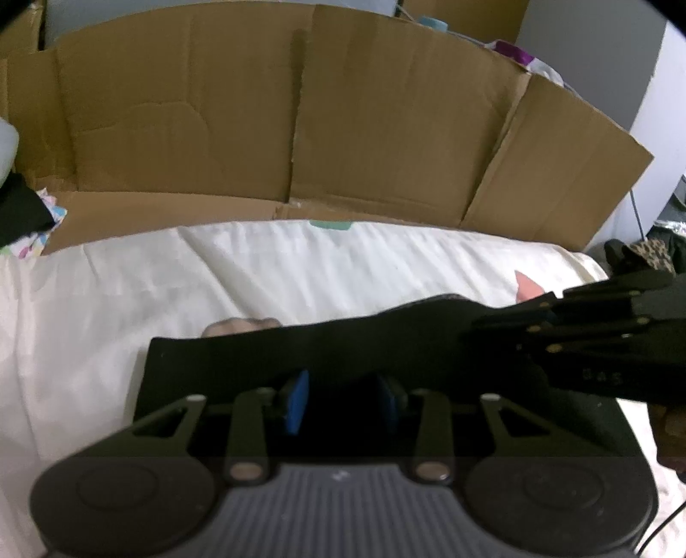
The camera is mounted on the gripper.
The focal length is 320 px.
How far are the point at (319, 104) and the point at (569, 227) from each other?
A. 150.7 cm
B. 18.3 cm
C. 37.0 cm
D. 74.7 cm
C

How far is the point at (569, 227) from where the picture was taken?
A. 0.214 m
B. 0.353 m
B

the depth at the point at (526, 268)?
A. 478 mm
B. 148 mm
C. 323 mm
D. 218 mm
C

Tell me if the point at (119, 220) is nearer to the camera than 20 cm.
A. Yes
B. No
B

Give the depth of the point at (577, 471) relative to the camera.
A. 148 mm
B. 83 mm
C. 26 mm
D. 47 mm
D

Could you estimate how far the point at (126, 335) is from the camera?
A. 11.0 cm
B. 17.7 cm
B

